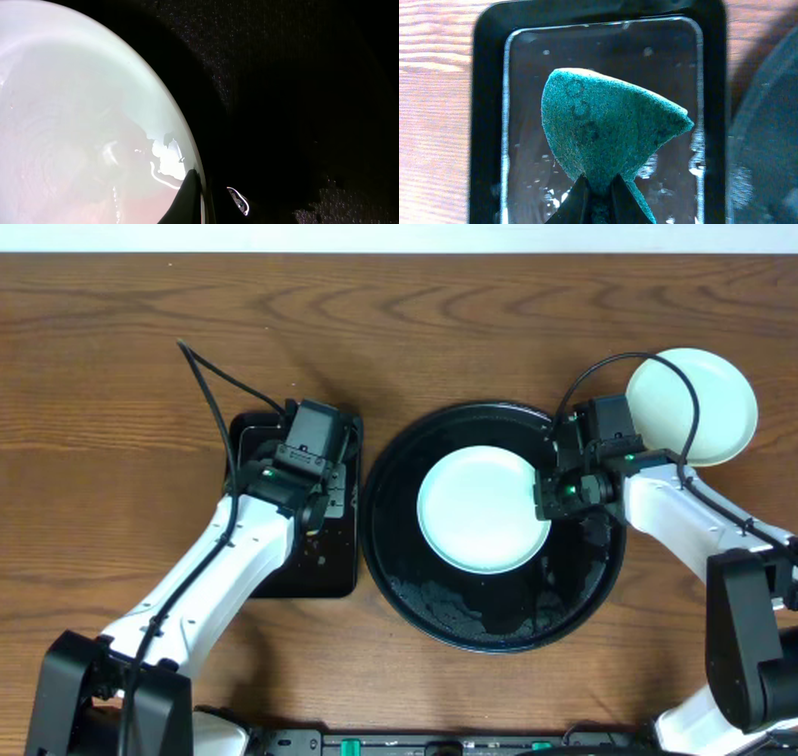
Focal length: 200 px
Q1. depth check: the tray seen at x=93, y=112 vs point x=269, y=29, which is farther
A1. the tray seen at x=93, y=112

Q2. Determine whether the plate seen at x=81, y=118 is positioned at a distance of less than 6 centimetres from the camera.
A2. no

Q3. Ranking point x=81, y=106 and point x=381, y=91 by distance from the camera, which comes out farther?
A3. point x=81, y=106

